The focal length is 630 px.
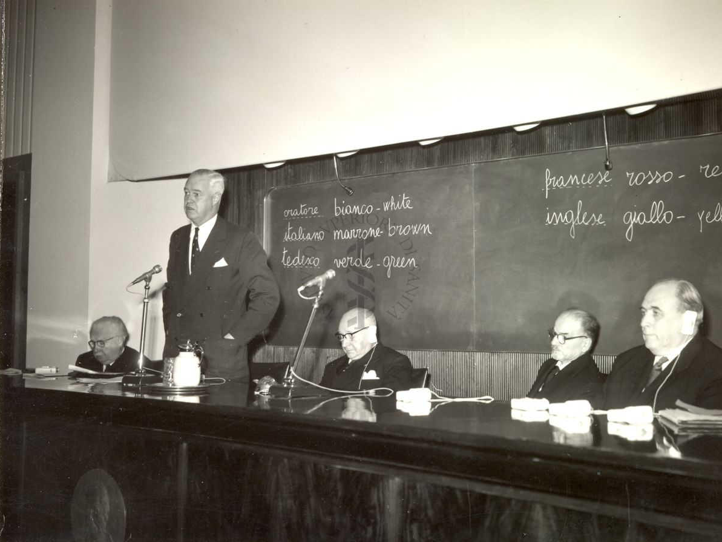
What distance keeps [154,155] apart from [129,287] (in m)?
0.99

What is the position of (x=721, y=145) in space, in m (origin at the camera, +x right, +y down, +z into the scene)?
(1.65, -0.57, 2.90)

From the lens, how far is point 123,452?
2.24m

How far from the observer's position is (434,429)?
166 cm

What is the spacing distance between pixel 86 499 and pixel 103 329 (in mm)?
1744

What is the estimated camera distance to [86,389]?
2.50 meters

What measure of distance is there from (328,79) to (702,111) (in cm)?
198

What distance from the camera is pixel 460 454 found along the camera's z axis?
5.33 ft

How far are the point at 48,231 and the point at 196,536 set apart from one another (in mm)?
3012

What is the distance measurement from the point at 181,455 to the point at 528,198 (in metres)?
2.24

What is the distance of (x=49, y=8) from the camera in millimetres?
4228

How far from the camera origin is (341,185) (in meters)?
4.13

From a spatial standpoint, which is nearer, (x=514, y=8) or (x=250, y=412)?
(x=250, y=412)

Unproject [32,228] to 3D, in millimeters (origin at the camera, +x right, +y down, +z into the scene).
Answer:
(-2205, -284, 4243)

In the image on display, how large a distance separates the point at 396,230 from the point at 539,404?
210 centimetres

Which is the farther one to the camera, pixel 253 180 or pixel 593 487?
pixel 253 180

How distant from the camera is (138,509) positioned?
213 cm

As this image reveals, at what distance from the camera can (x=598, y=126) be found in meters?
3.21

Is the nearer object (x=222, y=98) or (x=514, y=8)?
(x=514, y=8)

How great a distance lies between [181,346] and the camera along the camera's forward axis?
2.55 meters

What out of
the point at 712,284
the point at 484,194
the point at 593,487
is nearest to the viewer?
the point at 593,487

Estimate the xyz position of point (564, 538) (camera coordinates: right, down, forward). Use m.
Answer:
(0.46, 0.61, 1.44)

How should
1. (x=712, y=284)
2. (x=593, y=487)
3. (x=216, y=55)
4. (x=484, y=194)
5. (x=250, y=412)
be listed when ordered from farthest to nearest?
(x=216, y=55) → (x=484, y=194) → (x=712, y=284) → (x=250, y=412) → (x=593, y=487)
